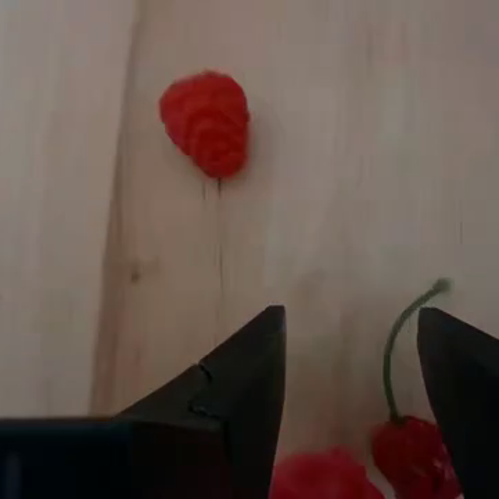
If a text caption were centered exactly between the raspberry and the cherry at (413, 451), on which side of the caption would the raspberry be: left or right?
Left
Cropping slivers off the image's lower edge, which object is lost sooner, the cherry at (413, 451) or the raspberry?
The cherry
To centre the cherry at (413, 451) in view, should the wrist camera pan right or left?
Right
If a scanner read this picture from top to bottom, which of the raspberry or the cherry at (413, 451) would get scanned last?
The cherry
